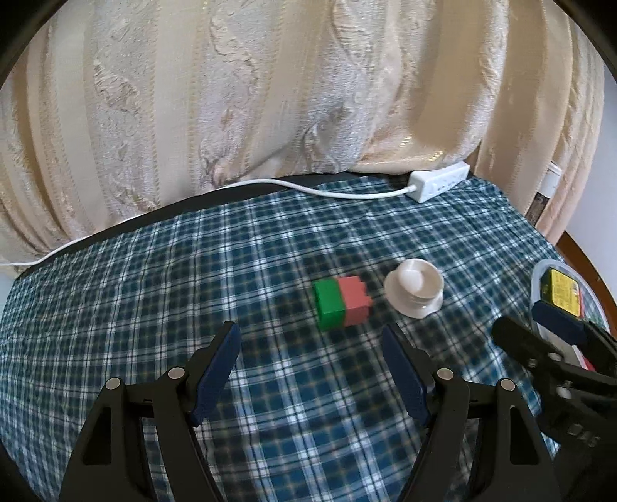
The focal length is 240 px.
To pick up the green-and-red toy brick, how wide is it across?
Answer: 0.044 metres
